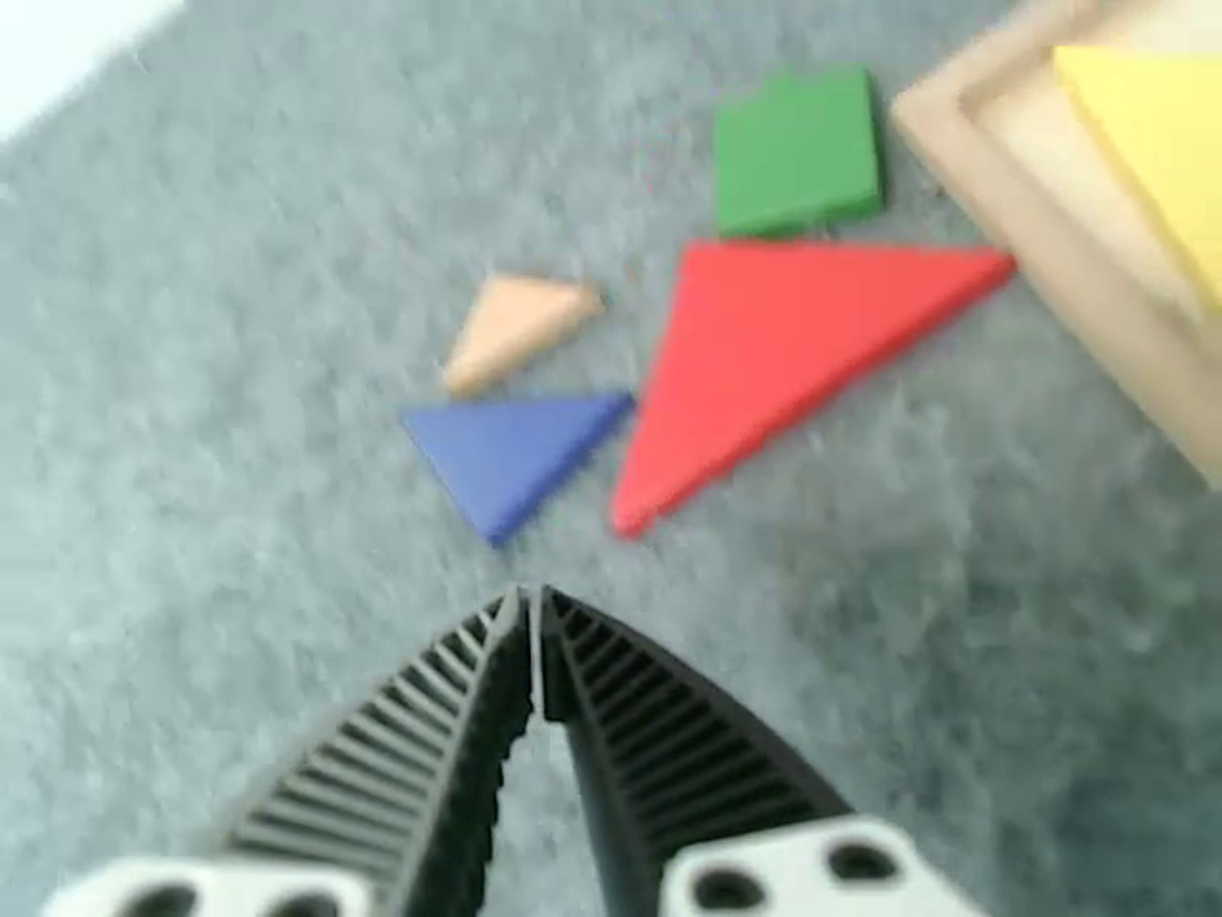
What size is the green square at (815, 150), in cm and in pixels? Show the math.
True span: about 3.6 cm
Opposite edges: (716, 161), (876, 144)
Span in pixels = sqrt((876 - 716)^2 + (161 - 144)^2) = 161 px
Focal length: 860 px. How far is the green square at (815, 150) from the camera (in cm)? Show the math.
Distance from the camera = focal length * true span / span in pixels = 860 * 3.6 / 161 = 19.2 cm
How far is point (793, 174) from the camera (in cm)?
19.0
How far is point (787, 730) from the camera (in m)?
0.165
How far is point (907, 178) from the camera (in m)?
0.187
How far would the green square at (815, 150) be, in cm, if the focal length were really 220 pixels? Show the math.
Distance from the camera = focal length * true span / span in pixels = 220 * 3.6 / 161 = 4.9 cm
